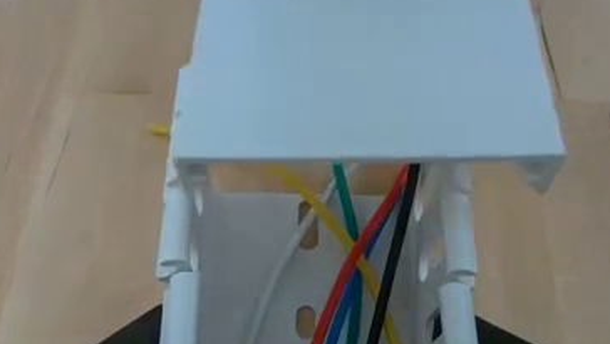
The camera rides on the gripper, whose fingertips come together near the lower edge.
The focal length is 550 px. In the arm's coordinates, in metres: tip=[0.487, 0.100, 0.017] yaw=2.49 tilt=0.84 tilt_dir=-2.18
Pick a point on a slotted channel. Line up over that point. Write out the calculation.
Slotted channel: pixel (185, 296)
Where the gripper would land: (314, 338)
Gap right in the picture ≈ -0.020 m
Gap up in the picture ≈ -0.003 m
Picture right, in the arm's axes = (cos(yaw), sin(yaw)) = (cos(2.49), sin(2.49)) = (-0.795, 0.606)
Picture up, in the arm's axes = (-sin(yaw), cos(yaw)) = (-0.606, -0.795)
Move = gap right * picture right + gap up * picture up = -0.020 * (-0.795, 0.606) + (-0.003) * (-0.606, -0.795) = (0.018, -0.010) m
New position = tip + move = (0.487, 0.100) + (0.018, -0.010) = (0.505, 0.090) m
Length of the move = sqrt(0.018^2 + (-0.010)^2) = 0.021 m
Lined up before moving (within 0.02 m)? 0.021 >= 0.02, so no
